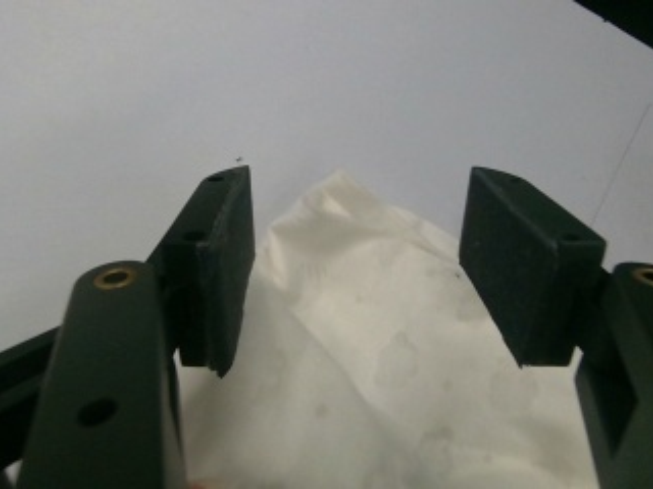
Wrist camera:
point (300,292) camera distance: 0.171m
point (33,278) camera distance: 0.157m
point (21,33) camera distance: 0.206m
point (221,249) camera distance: 0.084m
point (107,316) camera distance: 0.068m
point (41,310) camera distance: 0.153m
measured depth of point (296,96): 0.220m
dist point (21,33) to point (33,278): 0.127m
